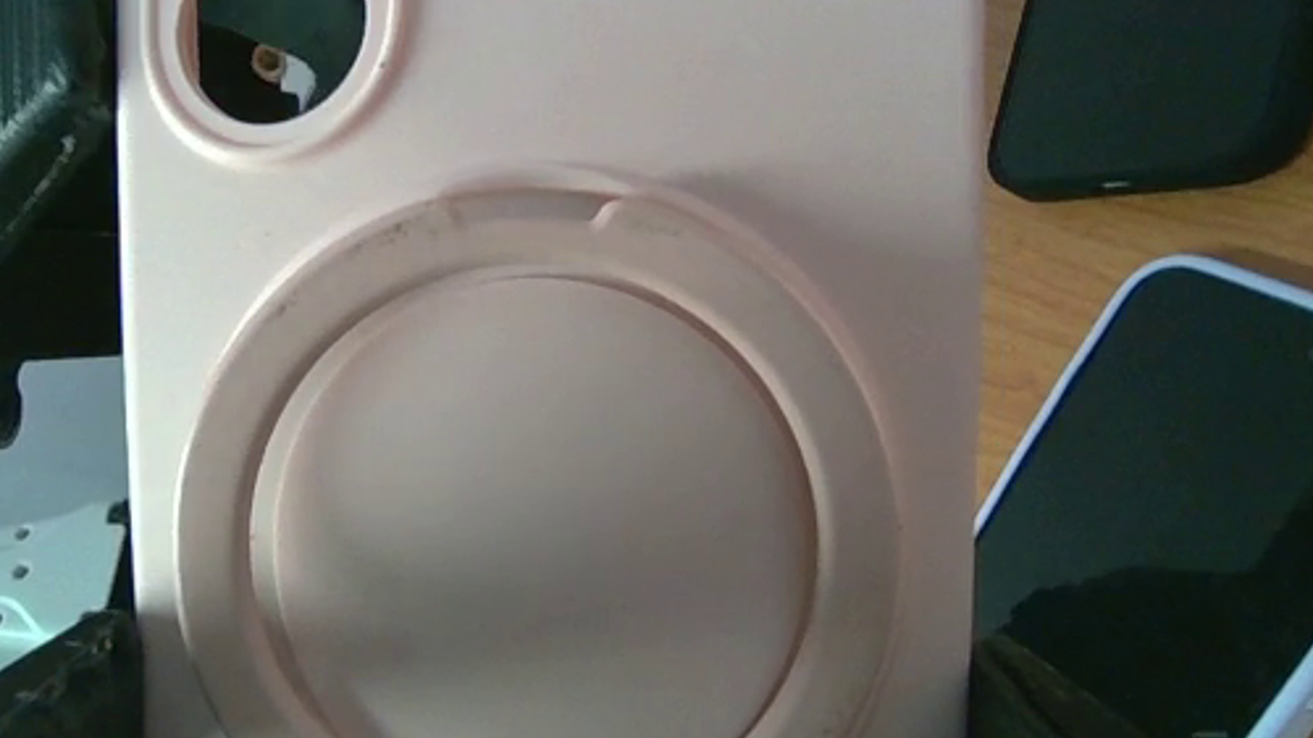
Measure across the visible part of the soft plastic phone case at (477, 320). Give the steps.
Actual size: about 7.2 cm
Edge pixels: (127, 320), (978, 320)
Apparent size = 978 - 127 = 851 px
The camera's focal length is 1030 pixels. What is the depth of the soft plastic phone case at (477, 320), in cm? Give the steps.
Distance from the camera = focal length * actual size / apparent size = 1030 * 7.2 / 851 = 8.7 cm
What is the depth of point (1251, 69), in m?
0.217
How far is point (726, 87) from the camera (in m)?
0.084
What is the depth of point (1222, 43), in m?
0.225
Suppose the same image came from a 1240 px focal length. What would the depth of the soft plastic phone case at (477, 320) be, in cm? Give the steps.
Distance from the camera = focal length * actual size / apparent size = 1240 * 7.2 / 851 = 10.5 cm
